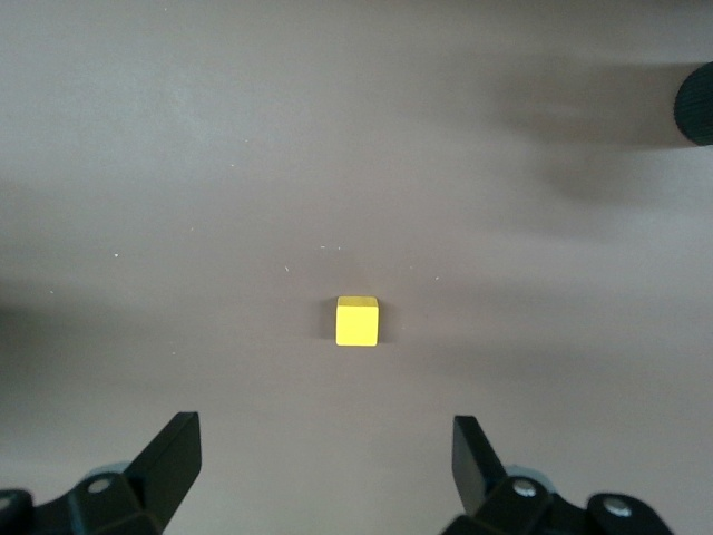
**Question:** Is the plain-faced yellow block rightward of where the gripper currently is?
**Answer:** Yes

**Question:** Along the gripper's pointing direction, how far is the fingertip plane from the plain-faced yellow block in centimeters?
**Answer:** The plain-faced yellow block: 34.8 cm.

